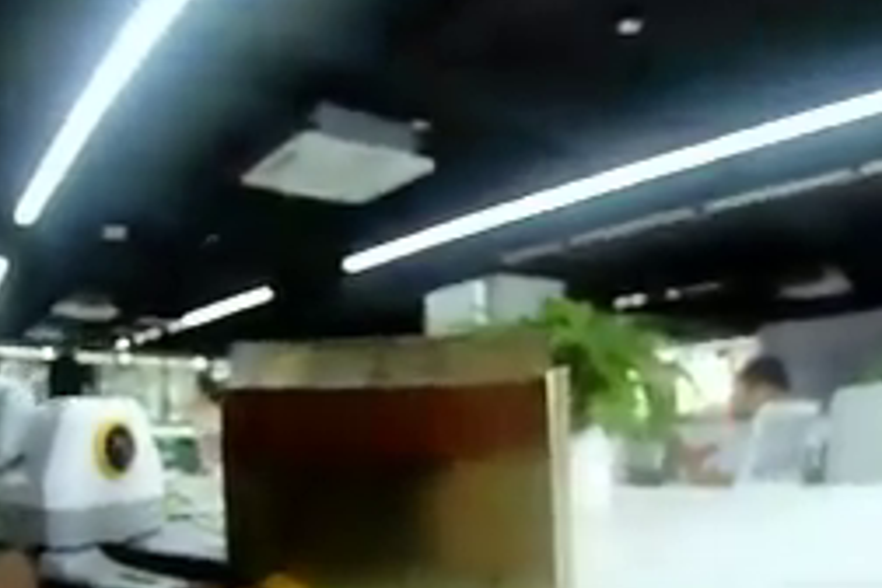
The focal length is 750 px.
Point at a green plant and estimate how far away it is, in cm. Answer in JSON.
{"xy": [624, 379], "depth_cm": 98.2}
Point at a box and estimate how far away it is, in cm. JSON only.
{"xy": [400, 463], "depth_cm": 24.4}
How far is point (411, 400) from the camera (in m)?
0.24
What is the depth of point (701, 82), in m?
3.90
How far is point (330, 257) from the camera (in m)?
5.63
